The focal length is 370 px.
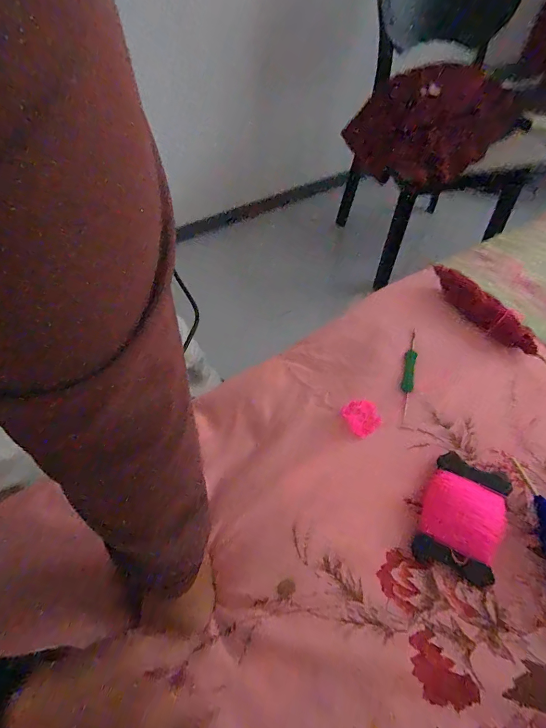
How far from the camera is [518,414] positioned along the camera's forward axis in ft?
1.591

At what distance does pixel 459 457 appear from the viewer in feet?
1.486

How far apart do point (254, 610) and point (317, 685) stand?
0.084 metres

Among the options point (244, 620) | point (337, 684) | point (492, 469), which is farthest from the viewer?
point (492, 469)

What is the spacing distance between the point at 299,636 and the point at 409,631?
0.108 metres

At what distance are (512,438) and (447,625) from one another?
0.769 feet

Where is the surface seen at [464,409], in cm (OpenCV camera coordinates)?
(25.1, 6.0, 48.3)

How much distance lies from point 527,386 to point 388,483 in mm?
240

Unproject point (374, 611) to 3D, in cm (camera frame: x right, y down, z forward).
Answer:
(10.3, 25.1, 37.3)

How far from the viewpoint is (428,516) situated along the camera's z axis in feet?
1.391

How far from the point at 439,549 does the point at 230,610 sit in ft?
0.767

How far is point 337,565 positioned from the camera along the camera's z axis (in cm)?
40.3

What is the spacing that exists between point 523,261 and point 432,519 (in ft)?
1.614

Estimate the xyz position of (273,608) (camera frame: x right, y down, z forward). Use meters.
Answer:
(0.000, 0.253, 0.381)

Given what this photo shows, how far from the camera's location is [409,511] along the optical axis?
0.430 m

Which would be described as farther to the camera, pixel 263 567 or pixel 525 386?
pixel 525 386

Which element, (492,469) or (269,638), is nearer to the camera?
(269,638)

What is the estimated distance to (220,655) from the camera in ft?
1.168

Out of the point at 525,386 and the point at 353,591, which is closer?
the point at 353,591

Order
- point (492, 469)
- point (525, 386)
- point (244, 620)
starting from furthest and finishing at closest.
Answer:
point (525, 386)
point (492, 469)
point (244, 620)

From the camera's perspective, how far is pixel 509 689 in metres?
0.330

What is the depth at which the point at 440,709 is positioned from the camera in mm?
325

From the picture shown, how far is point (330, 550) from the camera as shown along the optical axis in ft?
1.355
